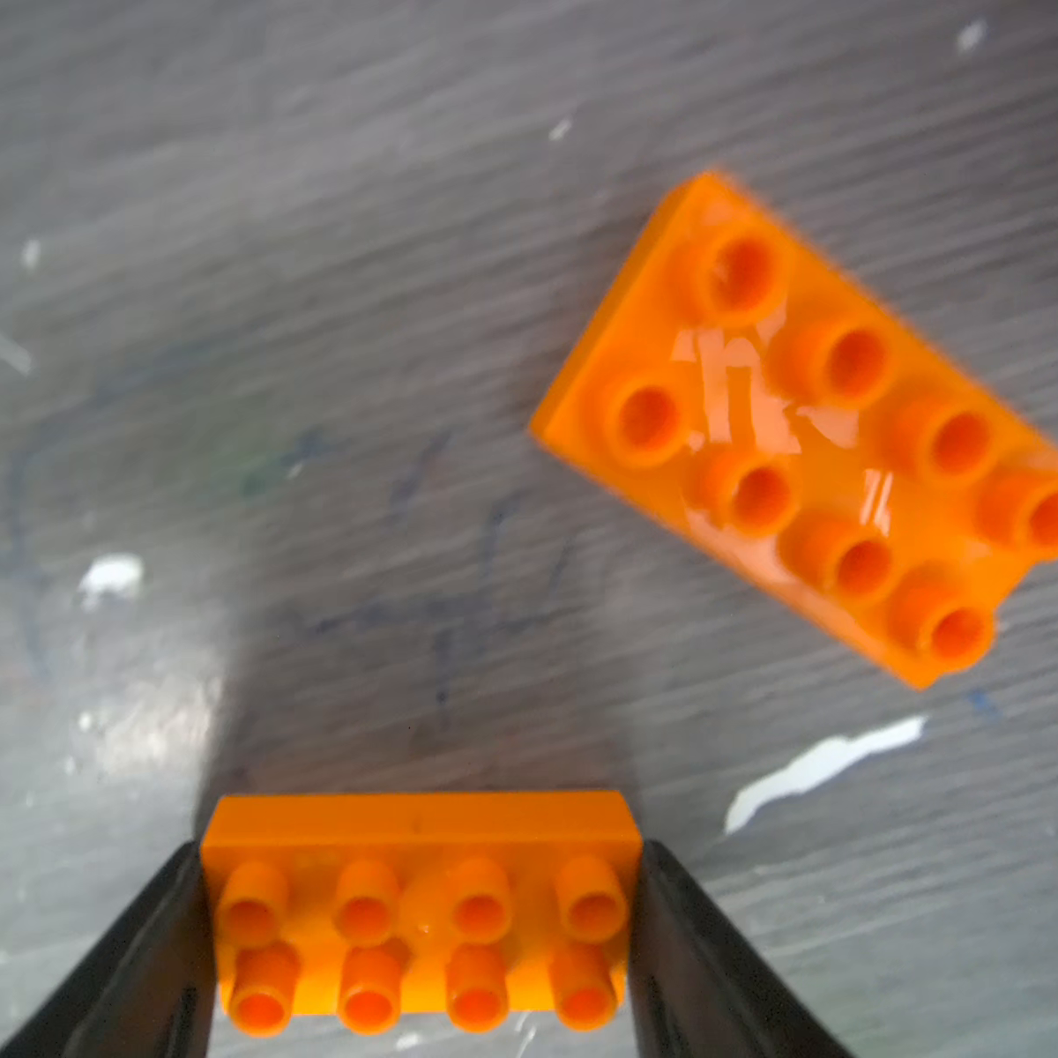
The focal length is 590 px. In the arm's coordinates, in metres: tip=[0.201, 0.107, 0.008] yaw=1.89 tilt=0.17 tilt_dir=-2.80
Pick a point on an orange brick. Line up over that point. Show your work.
Orange brick: pixel (421, 823)
Where the gripper would land: (445, 870)
Offset right in the image ~ -0.004 m
Offset up in the image ~ 0.014 m
Image right, in the arm's axes = (cos(yaw), sin(yaw)) = (cos(1.89), sin(1.89)) = (-0.314, 0.949)
Image up, in the arm's axes = (-sin(yaw), cos(yaw)) = (-0.949, -0.314)
Move = offset right * image right + offset up * image up = -0.004 * (-0.314, 0.949) + 0.014 * (-0.949, -0.314) = (-0.012, -0.008) m
New position = tip + move = (0.201, 0.107) + (-0.012, -0.008) = (0.189, 0.099) m
Length of the move = sqrt((-0.012)**2 + (-0.008)**2) = 0.014 m
Lined up already (within 0.02 m)? 0.014 < 0.02, so yes
